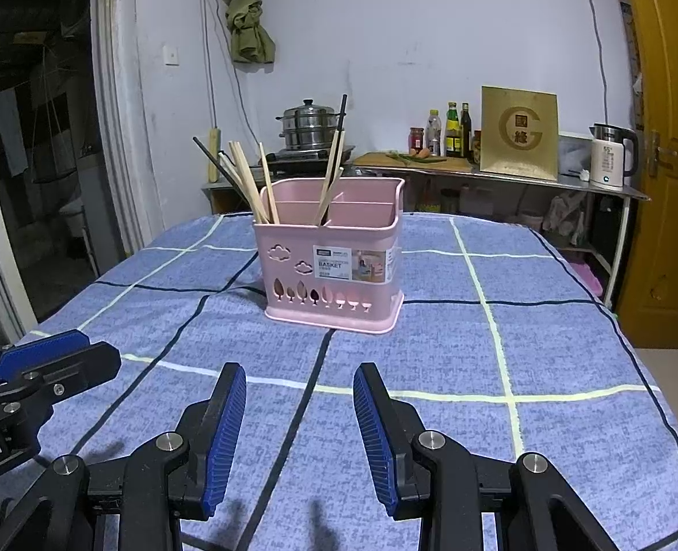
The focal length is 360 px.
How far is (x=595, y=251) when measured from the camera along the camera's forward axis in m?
1.312

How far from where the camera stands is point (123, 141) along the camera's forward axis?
1066mm

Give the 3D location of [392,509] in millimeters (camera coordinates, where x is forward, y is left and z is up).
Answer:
(67, -14, -53)

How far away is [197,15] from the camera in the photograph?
117.6 centimetres

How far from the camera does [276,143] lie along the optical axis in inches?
69.84

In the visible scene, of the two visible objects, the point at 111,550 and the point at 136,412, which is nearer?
the point at 111,550

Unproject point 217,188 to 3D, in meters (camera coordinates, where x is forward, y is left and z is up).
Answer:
(1.431, 0.513, 0.378)

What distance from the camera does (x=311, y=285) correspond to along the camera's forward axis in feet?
1.186

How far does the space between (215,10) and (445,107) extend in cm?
119.0

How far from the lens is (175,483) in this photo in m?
0.063

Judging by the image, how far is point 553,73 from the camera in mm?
1232

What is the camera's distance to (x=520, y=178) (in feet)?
3.604

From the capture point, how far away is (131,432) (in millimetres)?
231

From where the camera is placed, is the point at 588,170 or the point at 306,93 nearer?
the point at 588,170

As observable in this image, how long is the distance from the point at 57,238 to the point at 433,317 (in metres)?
3.657

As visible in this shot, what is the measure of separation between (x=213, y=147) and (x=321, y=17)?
0.878 metres

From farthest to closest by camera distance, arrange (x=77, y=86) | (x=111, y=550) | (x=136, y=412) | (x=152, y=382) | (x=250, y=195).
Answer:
(x=77, y=86), (x=250, y=195), (x=152, y=382), (x=136, y=412), (x=111, y=550)

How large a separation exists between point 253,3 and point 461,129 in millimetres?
1181

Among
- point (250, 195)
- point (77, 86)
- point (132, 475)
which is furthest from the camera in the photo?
point (77, 86)

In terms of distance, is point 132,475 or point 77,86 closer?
point 132,475

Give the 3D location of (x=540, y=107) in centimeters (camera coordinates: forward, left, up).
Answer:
(97.4, -70.5, 56.7)

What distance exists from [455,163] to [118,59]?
52.12 inches

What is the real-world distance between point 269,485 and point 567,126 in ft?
5.920
